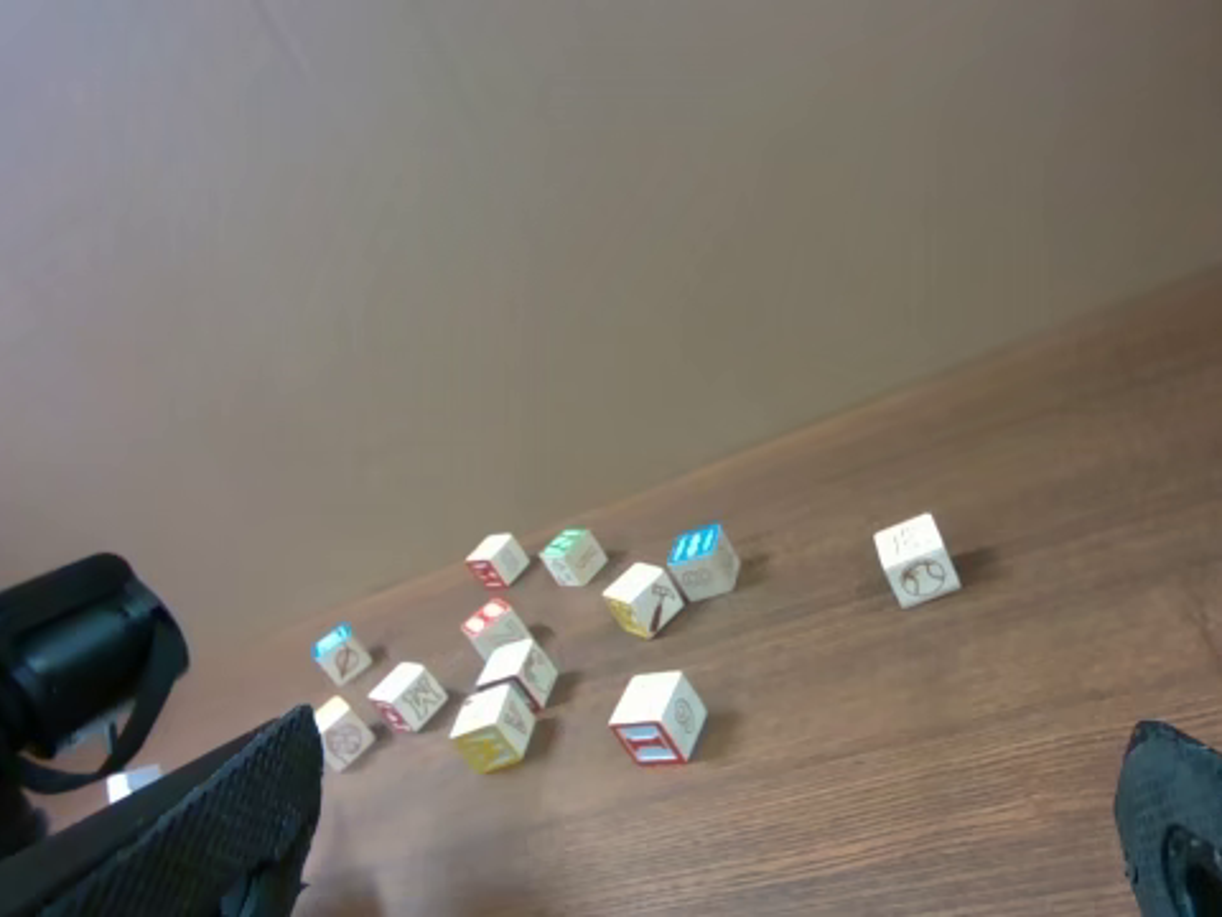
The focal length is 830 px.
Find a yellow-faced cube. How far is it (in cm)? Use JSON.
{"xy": [492, 727], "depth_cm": 42.3}
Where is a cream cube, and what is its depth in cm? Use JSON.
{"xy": [658, 722], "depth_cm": 36.5}
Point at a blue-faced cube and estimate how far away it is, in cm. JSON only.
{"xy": [703, 561], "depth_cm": 47.4}
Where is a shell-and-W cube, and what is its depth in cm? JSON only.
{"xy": [571, 556], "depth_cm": 56.9}
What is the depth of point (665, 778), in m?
0.373
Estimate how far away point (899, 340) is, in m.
0.603
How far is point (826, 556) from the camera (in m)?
0.469
